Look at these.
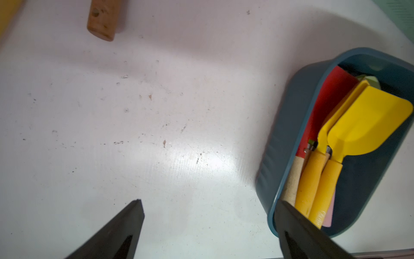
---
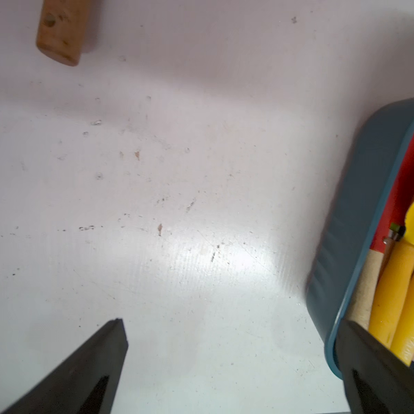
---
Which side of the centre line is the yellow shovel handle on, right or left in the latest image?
right
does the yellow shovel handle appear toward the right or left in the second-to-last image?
right
